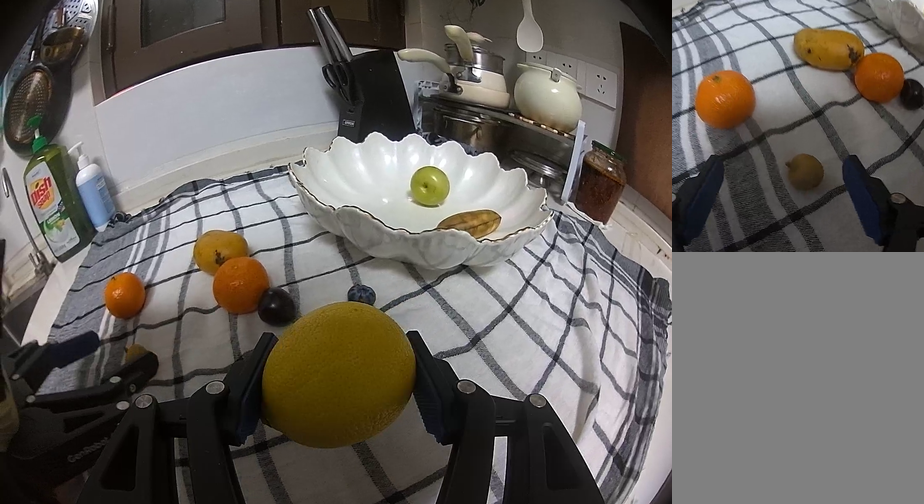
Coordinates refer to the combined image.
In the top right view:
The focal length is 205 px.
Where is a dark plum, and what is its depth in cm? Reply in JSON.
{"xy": [912, 94], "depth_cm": 15.3}
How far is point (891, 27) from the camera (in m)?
0.234
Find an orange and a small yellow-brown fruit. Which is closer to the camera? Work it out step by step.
Orange: pixel (724, 99), depth ≈ 13.9 cm
Small yellow-brown fruit: pixel (804, 170), depth ≈ 11.8 cm
Comparison: 11.8 < 13.9
Closer to the camera: small yellow-brown fruit
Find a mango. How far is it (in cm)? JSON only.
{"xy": [828, 48], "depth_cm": 17.6}
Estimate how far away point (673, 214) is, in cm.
6.2
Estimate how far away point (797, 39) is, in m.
0.198
